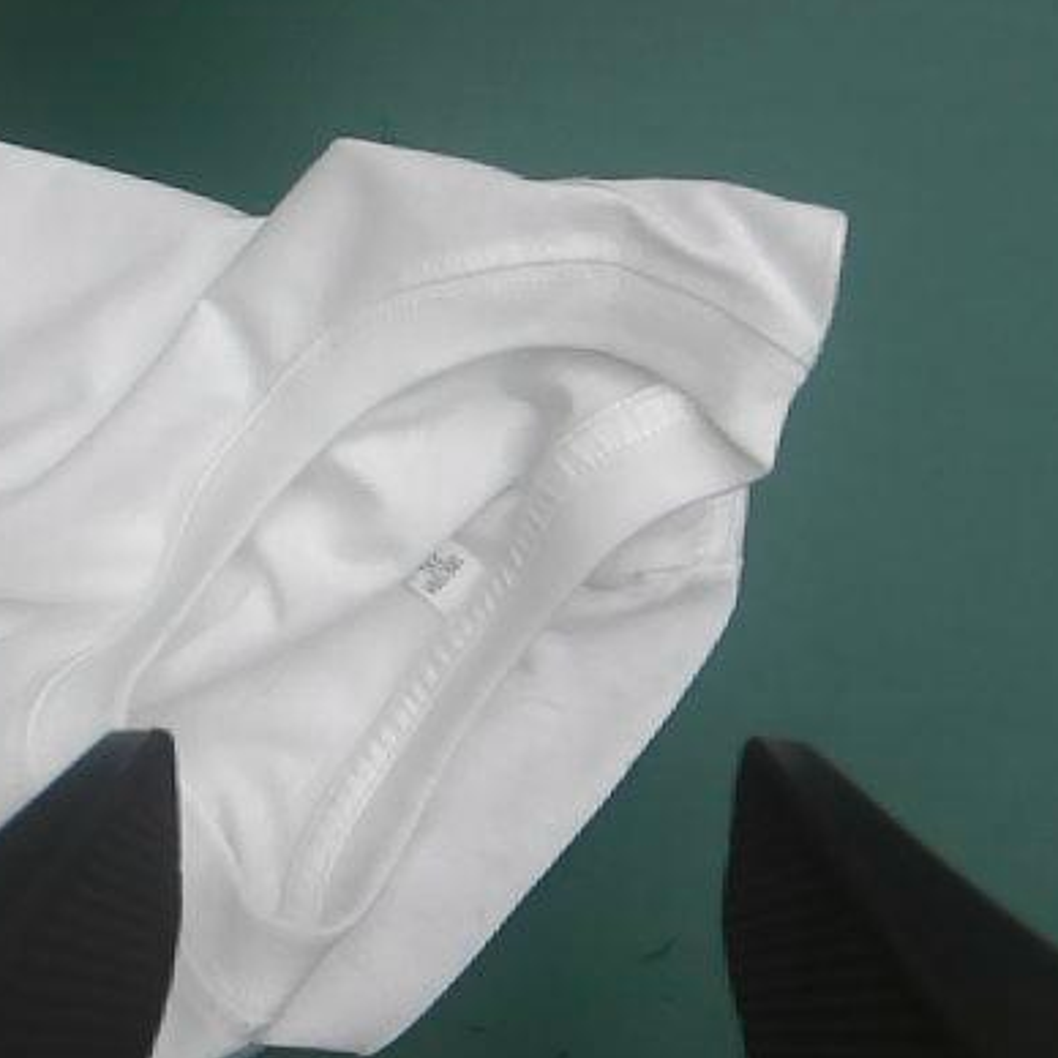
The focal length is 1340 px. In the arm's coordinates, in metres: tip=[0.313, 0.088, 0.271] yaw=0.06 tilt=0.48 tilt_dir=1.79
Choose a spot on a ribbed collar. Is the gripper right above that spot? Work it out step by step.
Ribbed collar: pixel (385, 732)
Where the gripper would land: (504, 707)
Gap right in the image ≈ -0.026 m
Gap up in the image ≈ -0.006 m
Image right, in the arm's axes = (cos(yaw), sin(yaw)) = (cos(0.06), sin(0.06)) = (0.998, 0.060)
Image up, in the arm's axes = (-sin(yaw), cos(yaw)) = (-0.060, 0.998)
Move = gap right × image right + gap up × image up = -0.026 × (0.998, 0.060) + (-0.006) × (-0.060, 0.998) = (-0.026, -0.008) m
Target = tip + move = (0.313, 0.088) + (-0.026, -0.008) = (0.287, 0.080) m
Distance to move = √((-0.026)² + (-0.008)²) = 0.027 m
Lined up (within 0.02 m)? 0.027 ≥ 0.02, so no
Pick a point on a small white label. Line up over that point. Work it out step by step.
Small white label: pixel (434, 571)
Where the gripper would land: (504, 707)
Gap right in the image ≈ -0.016 m
Gap up in the image ≈ 0.030 m
Image right, in the arm's axes = (cos(yaw), sin(yaw)) = (cos(0.06), sin(0.06)) = (0.998, 0.060)
Image up, in the arm's axes = (-sin(yaw), cos(yaw)) = (-0.060, 0.998)
Move = gap right × image right + gap up × image up = -0.016 × (0.998, 0.060) + 0.030 × (-0.060, 0.998) = (-0.018, 0.029) m
Target = tip + move = (0.313, 0.088) + (-0.018, 0.029) = (0.295, 0.117) m
Distance to move = √((-0.018)² + 0.029²) = 0.034 m
Lined up to begin with (within 0.02 m)? 0.034 ≥ 0.02, so no
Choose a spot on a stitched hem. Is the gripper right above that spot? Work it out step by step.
Stitched hem: pixel (650, 317)
Where the gripper would land: (504, 707)
Gap right in the image ≈ 0.030 m
Gap up in the image ≈ 0.084 m
Image right, in the arm's axes = (cos(yaw), sin(yaw)) = (cos(0.06), sin(0.06)) = (0.998, 0.060)
Image up, in the arm's axes = (-sin(yaw), cos(yaw)) = (-0.060, 0.998)
Move = gap right × image right + gap up × image up = 0.030 × (0.998, 0.060) + 0.084 × (-0.060, 0.998) = (0.025, 0.086) m
Target = tip + move = (0.313, 0.088) + (0.025, 0.086) = (0.338, 0.174) m
Distance to move = √(0.025² + 0.086²) = 0.090 m
Lined up (within 0.02 m)? 0.090 ≥ 0.02, so no
